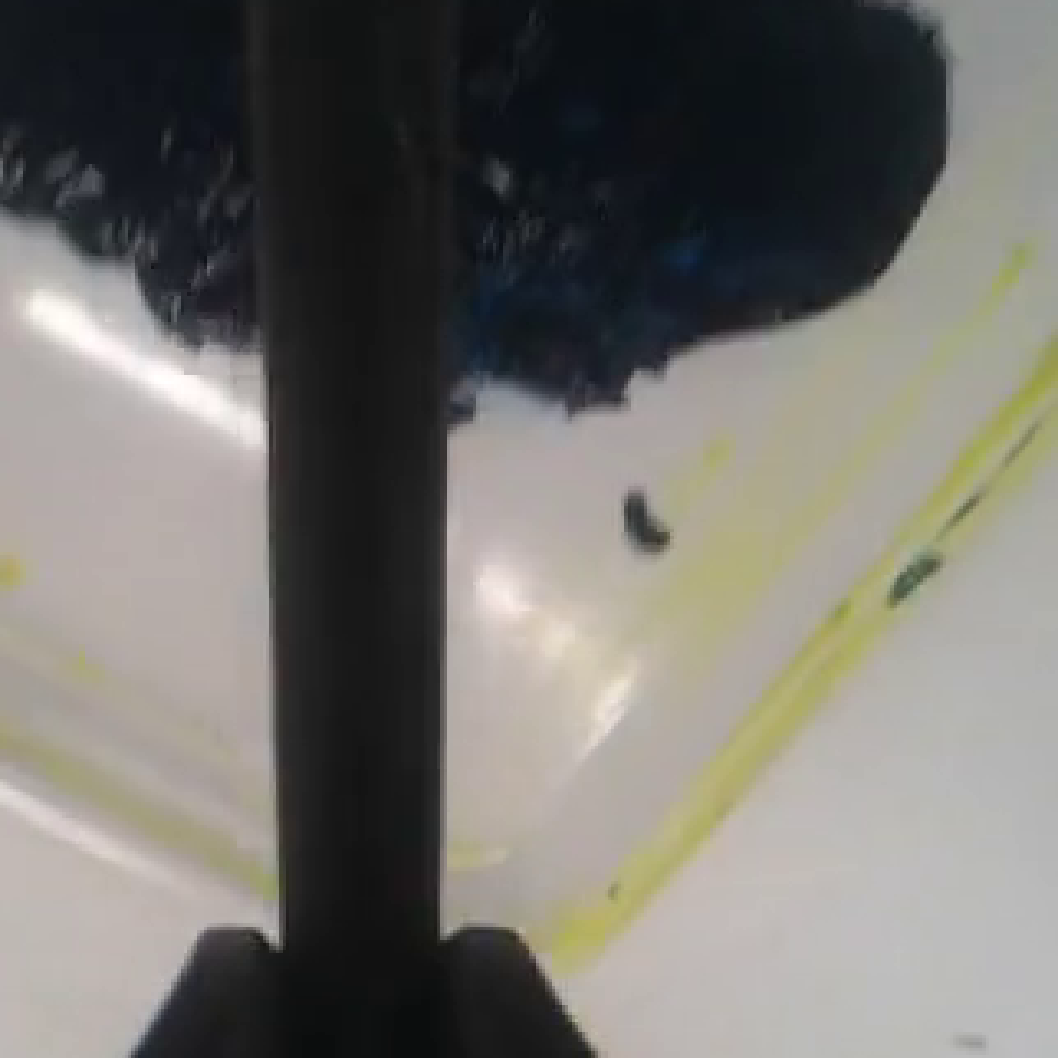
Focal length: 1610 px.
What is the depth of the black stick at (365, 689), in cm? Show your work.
True size ~ 1.1 cm
Opposite edges: (274, 689), (441, 689)
Apparent size = 441 - 274 = 167 px
Depth = focal length * true size / apparent size = 1610 * 1.1 / 167 = 10.6 cm
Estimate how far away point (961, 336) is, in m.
0.211
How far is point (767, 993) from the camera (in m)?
0.258
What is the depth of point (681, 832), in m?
0.248
